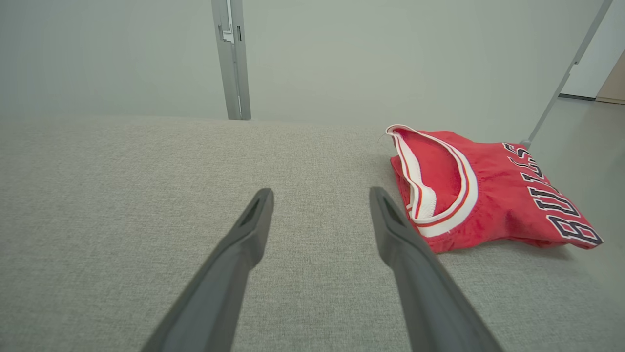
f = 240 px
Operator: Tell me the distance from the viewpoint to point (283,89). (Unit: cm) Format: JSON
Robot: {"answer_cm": 72.8}
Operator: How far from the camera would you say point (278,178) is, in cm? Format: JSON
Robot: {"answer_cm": 29.6}
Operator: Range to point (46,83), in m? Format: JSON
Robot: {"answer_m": 0.693}
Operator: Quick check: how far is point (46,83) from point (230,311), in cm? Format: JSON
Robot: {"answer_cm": 106.0}
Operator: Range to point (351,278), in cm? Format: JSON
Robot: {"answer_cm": 20.0}
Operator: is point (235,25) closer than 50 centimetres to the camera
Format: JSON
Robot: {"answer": false}
